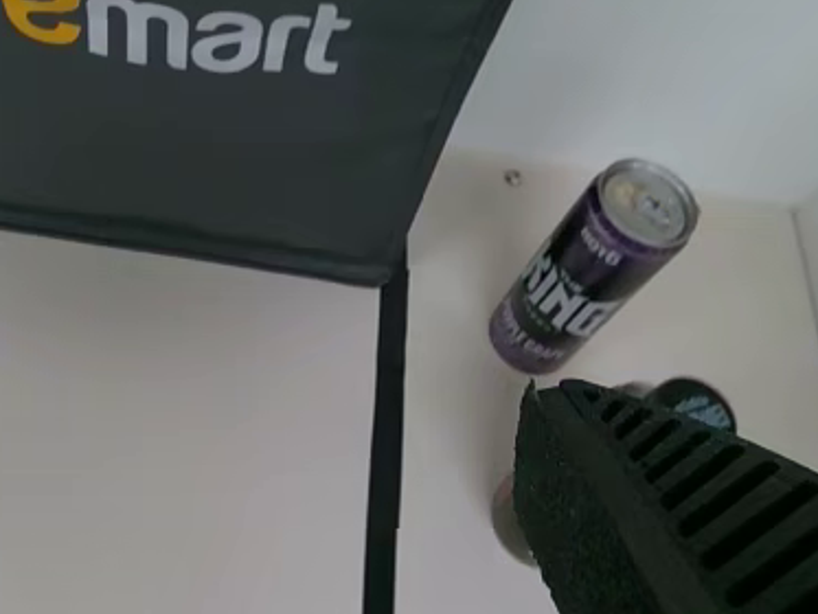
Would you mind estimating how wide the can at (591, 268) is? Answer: 5.3 cm
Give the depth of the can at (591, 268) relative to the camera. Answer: 45.5 cm
